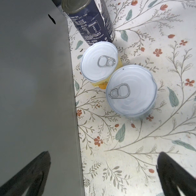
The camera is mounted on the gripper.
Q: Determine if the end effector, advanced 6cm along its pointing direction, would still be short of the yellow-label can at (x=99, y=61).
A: yes
